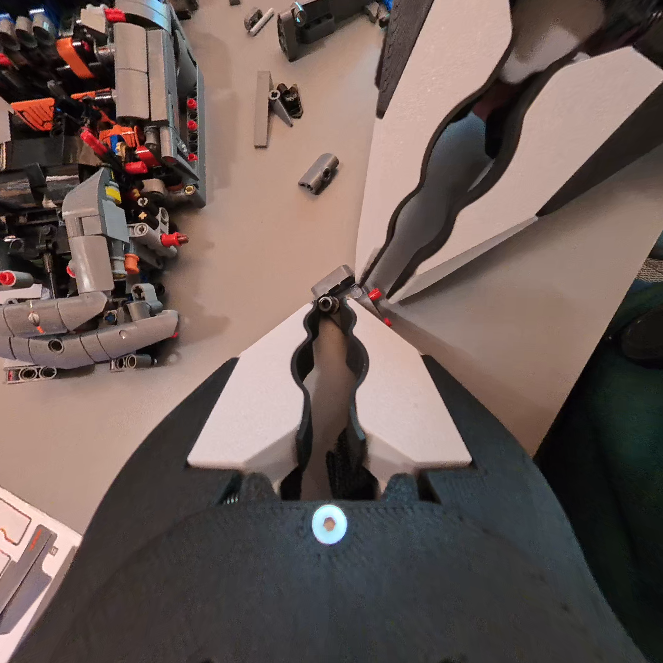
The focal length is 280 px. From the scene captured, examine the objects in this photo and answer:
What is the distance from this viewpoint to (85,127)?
0.460 feet

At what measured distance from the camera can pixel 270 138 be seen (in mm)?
178

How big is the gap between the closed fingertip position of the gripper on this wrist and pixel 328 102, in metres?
0.14

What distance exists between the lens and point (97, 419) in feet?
0.49

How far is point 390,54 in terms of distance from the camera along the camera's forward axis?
86 mm

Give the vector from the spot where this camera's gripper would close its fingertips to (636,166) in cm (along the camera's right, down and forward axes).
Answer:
(17.6, -8.0, 0.9)

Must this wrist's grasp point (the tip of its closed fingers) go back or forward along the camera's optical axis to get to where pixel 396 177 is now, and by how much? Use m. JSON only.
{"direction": "back", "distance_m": 0.050}

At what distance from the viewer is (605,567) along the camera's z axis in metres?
0.11

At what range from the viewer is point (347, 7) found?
0.608ft

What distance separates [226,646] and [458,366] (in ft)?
0.45

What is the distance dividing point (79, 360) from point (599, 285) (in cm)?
26.8

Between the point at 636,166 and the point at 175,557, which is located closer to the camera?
the point at 175,557

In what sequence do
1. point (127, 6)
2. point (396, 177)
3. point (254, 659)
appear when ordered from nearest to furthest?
1. point (254, 659)
2. point (396, 177)
3. point (127, 6)

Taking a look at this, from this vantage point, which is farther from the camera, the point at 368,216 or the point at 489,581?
the point at 368,216

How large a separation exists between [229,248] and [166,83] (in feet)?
0.27

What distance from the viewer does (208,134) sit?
18.1 cm

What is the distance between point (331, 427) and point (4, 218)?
0.592 feet

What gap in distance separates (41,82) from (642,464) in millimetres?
341

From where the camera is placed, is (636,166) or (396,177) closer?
(396,177)

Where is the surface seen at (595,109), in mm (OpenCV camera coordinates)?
(75, -63, 79)

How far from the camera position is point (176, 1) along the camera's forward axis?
0.20 meters

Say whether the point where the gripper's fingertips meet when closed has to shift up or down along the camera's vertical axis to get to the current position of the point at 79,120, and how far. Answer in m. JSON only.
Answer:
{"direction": "up", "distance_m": 0.091}

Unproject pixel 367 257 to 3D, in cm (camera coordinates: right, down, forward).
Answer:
(1.6, -3.3, 12.3)

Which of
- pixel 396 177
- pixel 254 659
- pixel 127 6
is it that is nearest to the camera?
pixel 254 659

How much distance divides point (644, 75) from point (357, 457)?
12.8cm

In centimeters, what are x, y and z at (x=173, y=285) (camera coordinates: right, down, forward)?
(-9.2, -2.7, 16.2)

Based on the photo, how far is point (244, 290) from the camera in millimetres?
160
